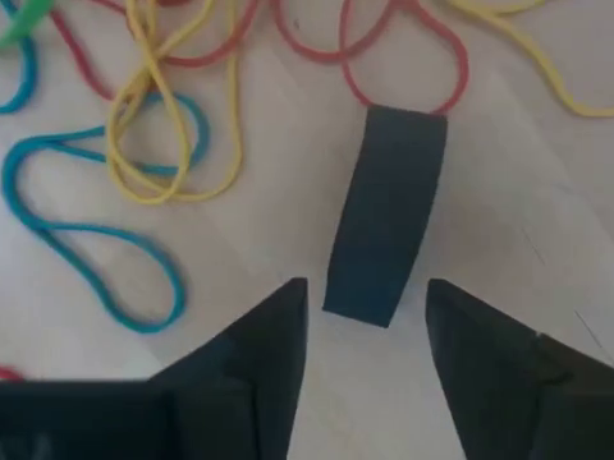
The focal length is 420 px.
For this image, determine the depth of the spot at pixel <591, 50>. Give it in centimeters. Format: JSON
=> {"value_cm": 10.4}
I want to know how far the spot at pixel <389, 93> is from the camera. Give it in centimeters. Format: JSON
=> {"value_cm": 11.6}
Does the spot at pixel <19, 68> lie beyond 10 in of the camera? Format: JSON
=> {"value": false}
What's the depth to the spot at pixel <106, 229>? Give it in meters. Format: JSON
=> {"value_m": 0.141}
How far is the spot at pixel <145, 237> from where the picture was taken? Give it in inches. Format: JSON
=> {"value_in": 5.5}
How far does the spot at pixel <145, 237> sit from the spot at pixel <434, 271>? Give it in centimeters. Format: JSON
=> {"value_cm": 9.4}
